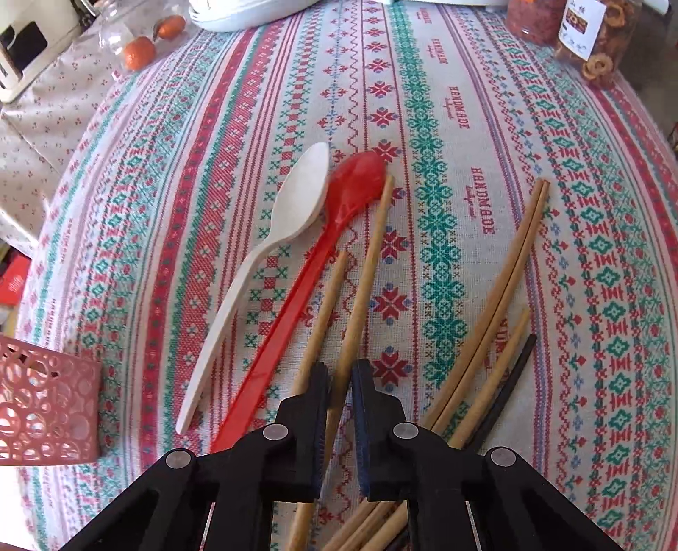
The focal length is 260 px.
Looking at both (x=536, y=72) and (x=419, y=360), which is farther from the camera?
(x=536, y=72)

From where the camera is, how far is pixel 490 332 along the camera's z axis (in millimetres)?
122

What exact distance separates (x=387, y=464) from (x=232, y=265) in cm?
12.2

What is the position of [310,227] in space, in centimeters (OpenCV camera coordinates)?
(-1.5, -2.8, 15.4)

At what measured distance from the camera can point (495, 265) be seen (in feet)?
0.435

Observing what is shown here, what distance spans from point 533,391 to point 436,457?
75 mm

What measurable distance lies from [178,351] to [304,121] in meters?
0.156

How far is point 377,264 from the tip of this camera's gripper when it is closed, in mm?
50

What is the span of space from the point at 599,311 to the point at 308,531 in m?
0.171

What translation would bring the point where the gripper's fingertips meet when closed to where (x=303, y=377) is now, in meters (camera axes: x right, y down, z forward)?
(-0.017, 0.003, 0.001)

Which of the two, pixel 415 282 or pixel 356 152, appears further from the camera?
pixel 356 152

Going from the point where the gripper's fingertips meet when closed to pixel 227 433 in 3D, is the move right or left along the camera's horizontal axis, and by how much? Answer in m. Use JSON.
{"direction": "left", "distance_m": 0.054}

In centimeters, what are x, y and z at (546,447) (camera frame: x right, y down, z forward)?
(9.0, 7.1, 10.2)

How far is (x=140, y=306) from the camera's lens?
15.9cm

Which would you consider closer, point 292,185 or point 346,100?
point 292,185

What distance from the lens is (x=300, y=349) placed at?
136 mm

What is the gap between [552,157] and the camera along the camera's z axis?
0.144m

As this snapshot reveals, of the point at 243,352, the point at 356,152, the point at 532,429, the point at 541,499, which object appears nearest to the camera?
the point at 541,499

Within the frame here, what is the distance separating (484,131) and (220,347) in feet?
0.622

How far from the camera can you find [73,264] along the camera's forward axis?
0.184m

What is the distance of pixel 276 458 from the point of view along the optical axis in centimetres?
7.2

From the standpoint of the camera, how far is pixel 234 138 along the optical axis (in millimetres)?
186

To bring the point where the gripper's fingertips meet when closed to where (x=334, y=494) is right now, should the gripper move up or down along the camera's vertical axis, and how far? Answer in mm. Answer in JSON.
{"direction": "down", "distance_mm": 53}

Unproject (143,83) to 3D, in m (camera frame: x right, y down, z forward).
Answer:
(-0.226, -0.231, 0.250)

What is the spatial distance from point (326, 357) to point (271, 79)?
0.683 ft

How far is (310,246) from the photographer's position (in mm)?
151

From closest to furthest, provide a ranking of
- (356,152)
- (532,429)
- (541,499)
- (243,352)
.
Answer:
(541,499)
(532,429)
(243,352)
(356,152)
